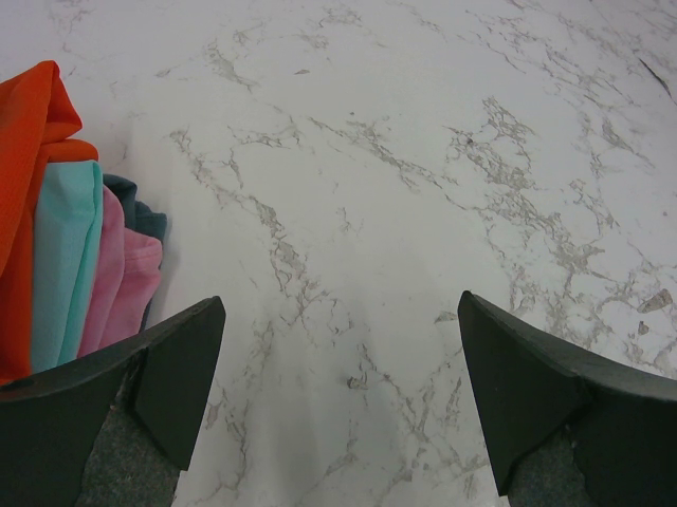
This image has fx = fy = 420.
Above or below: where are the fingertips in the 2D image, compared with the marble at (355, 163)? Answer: The fingertips appear below the marble at (355, 163) in the 2D image.
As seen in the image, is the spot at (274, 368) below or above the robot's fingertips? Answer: The spot at (274, 368) appears below the robot's fingertips in the image.
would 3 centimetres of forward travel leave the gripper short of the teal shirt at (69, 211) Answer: yes
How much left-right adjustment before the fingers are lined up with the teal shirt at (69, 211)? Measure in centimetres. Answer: 11.5 centimetres left, more or less.
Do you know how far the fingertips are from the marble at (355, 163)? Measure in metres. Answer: I'd put it at 0.160 metres.
